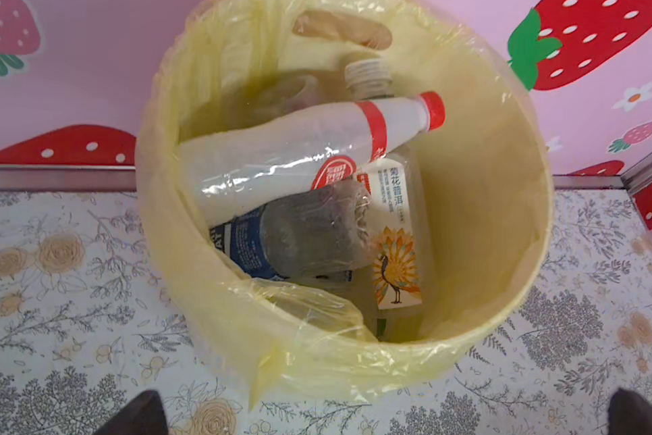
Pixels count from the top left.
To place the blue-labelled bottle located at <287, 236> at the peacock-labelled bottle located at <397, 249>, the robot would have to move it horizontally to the right in the image.
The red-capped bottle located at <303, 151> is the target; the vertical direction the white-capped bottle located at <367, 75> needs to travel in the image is down.
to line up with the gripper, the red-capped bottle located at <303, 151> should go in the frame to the right.
